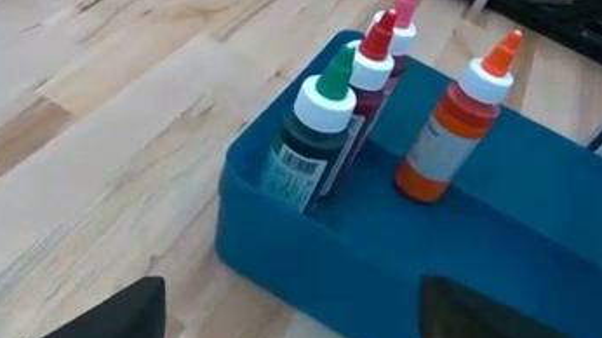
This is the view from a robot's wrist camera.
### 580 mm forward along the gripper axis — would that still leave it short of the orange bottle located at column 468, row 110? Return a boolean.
false

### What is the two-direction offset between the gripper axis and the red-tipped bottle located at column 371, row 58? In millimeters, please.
right by 55, up by 27

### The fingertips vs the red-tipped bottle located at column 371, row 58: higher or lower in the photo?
lower

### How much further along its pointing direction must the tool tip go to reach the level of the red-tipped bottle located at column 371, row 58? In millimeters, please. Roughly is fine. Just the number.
209

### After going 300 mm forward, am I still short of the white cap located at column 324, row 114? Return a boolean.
false

